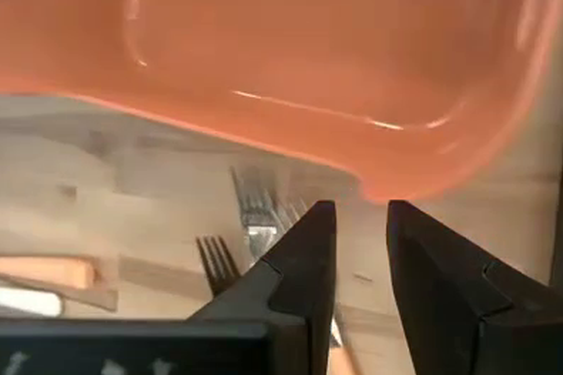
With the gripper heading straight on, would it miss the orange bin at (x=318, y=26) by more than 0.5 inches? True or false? True
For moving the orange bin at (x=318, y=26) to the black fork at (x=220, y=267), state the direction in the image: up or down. Down
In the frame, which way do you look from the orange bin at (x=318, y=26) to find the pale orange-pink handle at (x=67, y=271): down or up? Down
